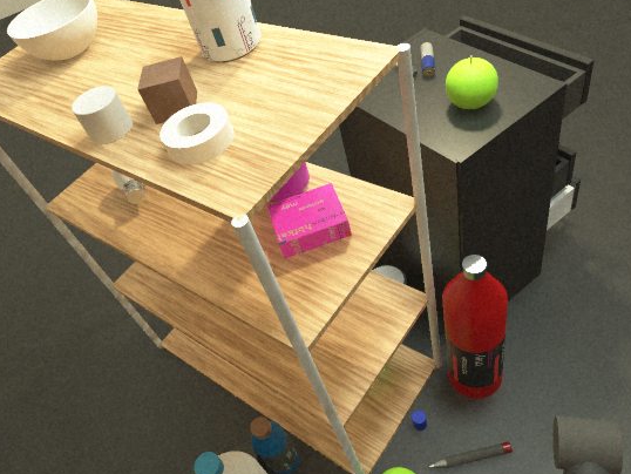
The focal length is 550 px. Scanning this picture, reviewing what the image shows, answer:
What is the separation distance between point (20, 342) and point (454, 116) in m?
1.050

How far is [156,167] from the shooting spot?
0.485m

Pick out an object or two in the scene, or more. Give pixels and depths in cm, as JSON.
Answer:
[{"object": "bowl", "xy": [53, 17], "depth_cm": 69.3}, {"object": "marker", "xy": [474, 455], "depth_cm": 85.0}]

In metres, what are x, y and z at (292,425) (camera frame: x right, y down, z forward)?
(-0.040, 0.325, 0.952)

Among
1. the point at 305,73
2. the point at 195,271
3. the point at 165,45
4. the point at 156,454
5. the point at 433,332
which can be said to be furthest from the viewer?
the point at 156,454

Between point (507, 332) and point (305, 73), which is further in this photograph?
point (507, 332)

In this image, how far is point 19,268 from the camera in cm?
139.2

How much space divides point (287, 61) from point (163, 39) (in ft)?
0.605

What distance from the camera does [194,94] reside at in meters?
0.537

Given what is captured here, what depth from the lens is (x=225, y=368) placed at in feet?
3.463

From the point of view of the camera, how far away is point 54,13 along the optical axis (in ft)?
2.270

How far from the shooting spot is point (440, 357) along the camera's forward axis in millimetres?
950

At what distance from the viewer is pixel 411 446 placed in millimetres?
895

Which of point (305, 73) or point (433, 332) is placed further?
point (433, 332)

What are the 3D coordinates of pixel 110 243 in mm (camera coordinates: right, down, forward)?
(-276, 9, 743)

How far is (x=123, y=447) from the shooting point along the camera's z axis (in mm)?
1003

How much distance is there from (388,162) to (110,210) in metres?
0.412

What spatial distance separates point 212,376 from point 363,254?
1.785 ft
